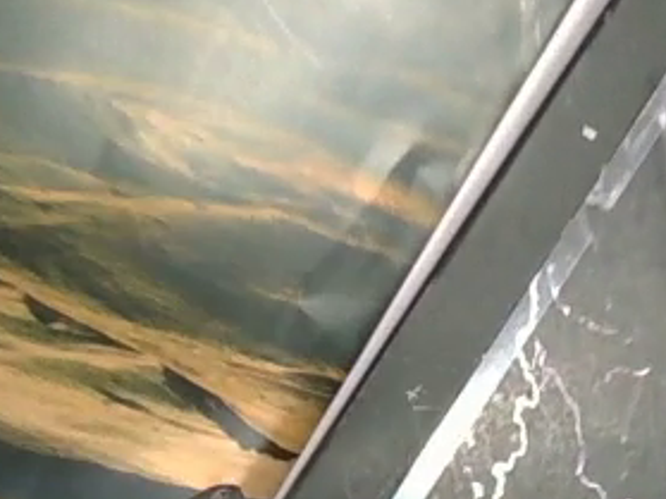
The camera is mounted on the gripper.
Query: The spot at (103, 29) and the spot at (664, 404): which one is nearer to the camera? Answer in a sentence.
Result: Of the spot at (103, 29) and the spot at (664, 404), the lower depth value goes to the spot at (103, 29).
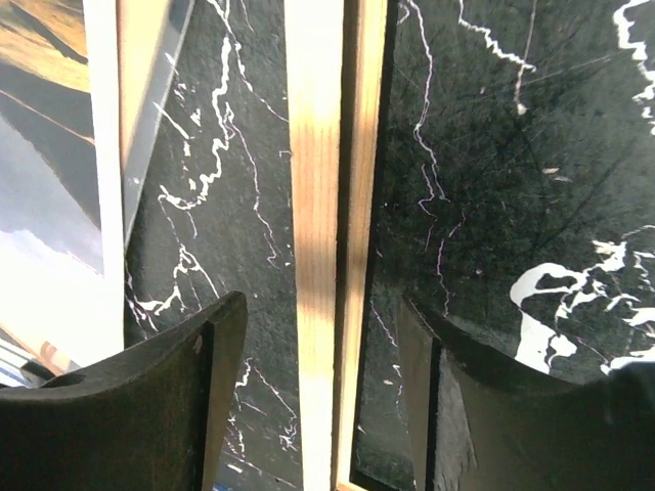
Query: The spot at (94, 218) and the spot at (422, 311): which one is nearer to the camera? Answer in a sentence.
Result: Of the spot at (94, 218) and the spot at (422, 311), the lower depth value goes to the spot at (422, 311).
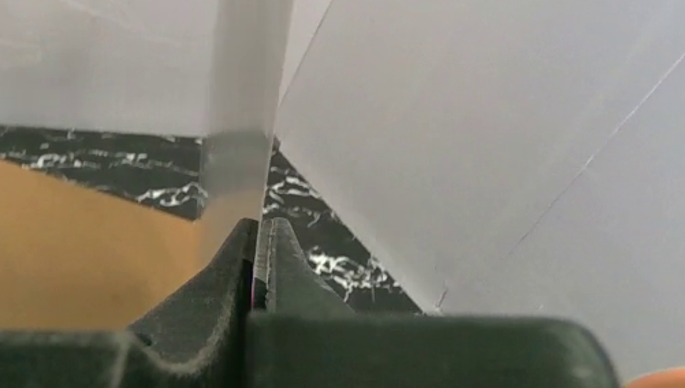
Query: The spot at (149, 111) and the spot at (302, 372): which one is nearer to the camera? Answer in a sentence.
Result: Of the spot at (149, 111) and the spot at (302, 372), the lower depth value goes to the spot at (302, 372).
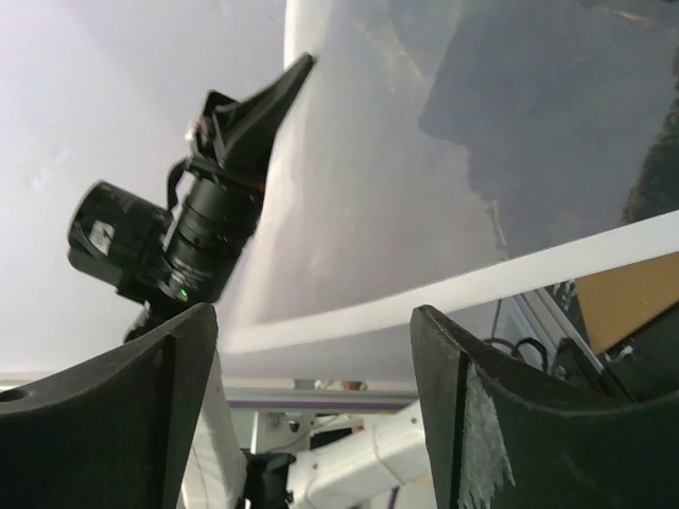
Query: The spot at (290, 474) and the spot at (107, 135): which one is nearer to the camera? Answer in a sentence.
Result: Of the spot at (290, 474) and the spot at (107, 135), the lower depth value goes to the spot at (290, 474).
